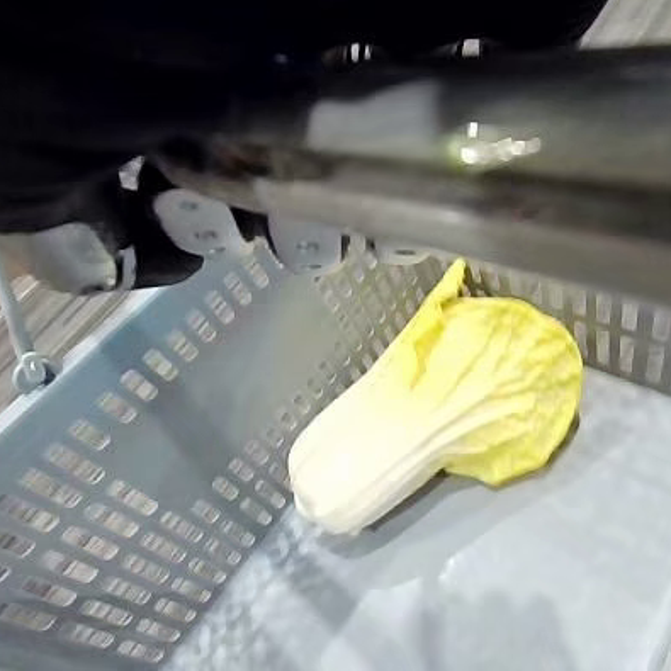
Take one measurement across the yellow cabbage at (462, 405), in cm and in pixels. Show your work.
True span ≈ 16.2 cm
Endpoints: (346, 534), (544, 314)
Span in pixels = √((544 - 346)² + (534 - 314)²) = 296 px
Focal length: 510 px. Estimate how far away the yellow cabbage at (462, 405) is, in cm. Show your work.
Distance = focal length × true span / span in pixels = 510 × 16.2 / 296 = 27.9 cm
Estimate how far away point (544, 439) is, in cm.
27.2
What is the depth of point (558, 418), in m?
0.27
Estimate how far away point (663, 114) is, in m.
0.04
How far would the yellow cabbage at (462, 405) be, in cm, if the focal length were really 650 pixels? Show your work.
Distance = focal length × true span / span in pixels = 650 × 16.2 / 296 = 35.6 cm
